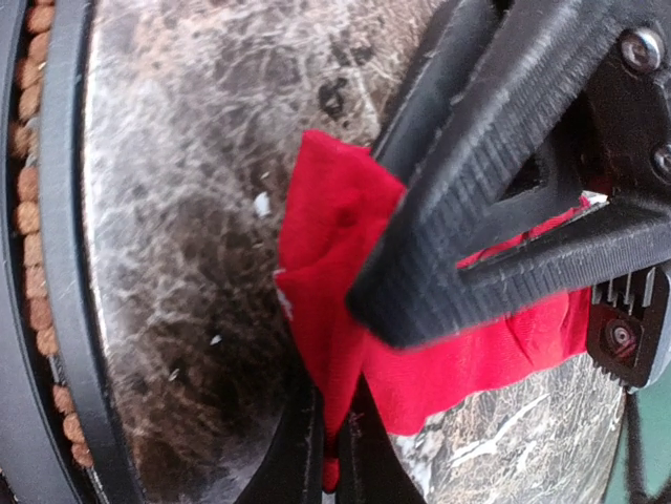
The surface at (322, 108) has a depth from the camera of 8.7 cm.
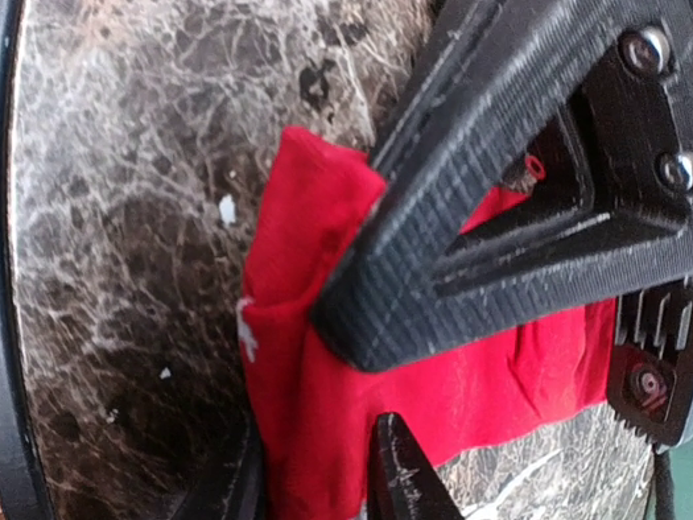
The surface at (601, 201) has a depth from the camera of 8.0 cm.
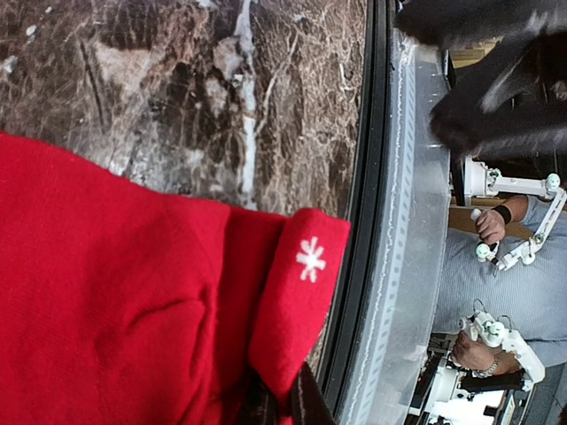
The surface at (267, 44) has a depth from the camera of 9.7 cm.
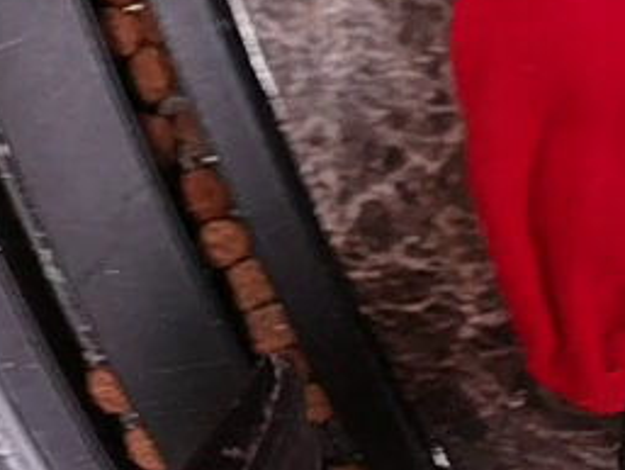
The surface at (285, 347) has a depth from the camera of 13.4 cm.
